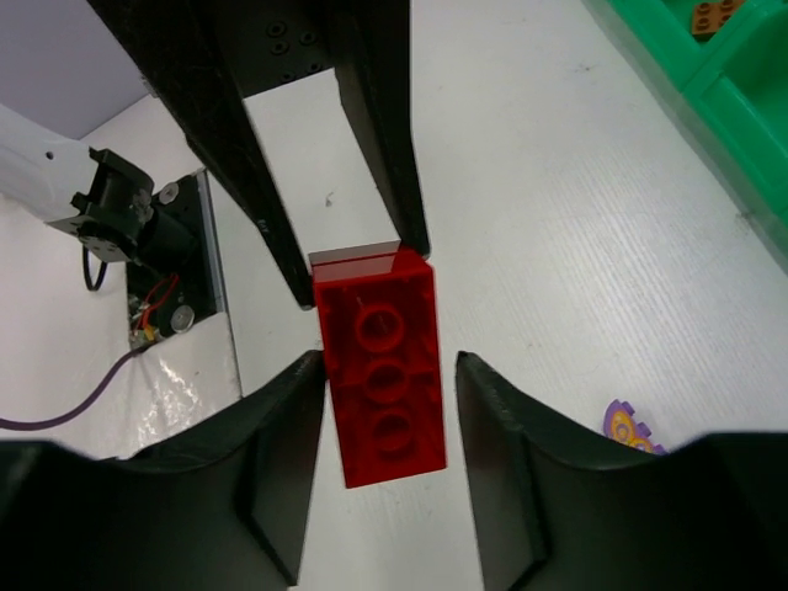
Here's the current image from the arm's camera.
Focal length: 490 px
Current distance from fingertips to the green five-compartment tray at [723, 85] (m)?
0.346 meters
